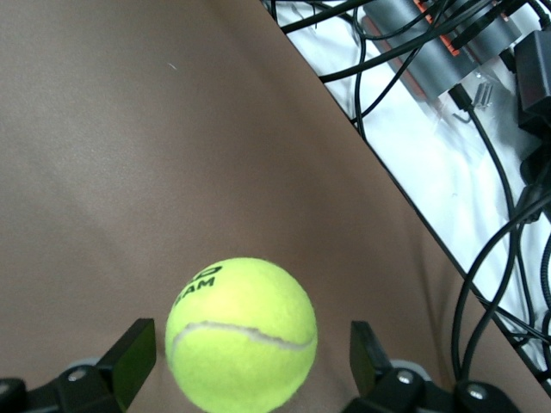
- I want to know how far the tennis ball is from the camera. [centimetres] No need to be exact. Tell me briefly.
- The camera is 12 centimetres from the tennis ball.
